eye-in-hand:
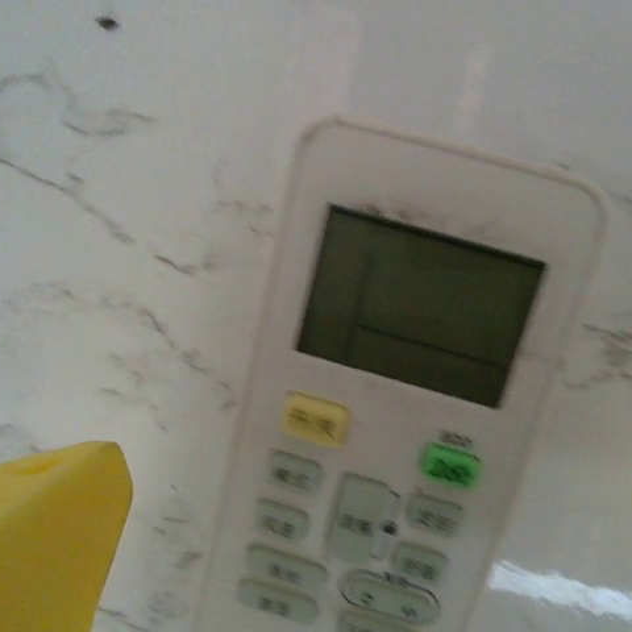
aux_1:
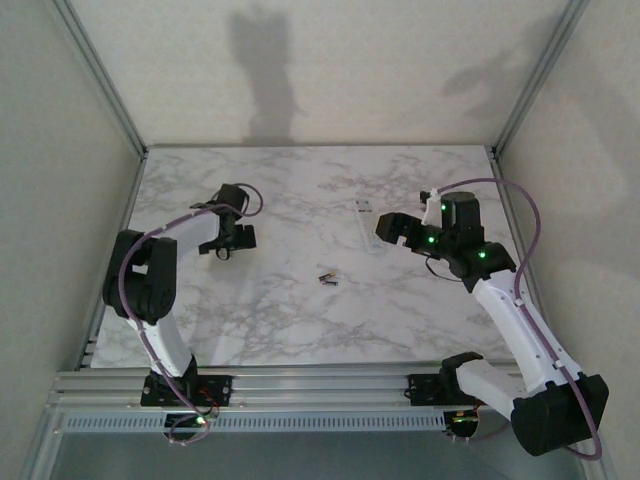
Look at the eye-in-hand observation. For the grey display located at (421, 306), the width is 2.6 cm.
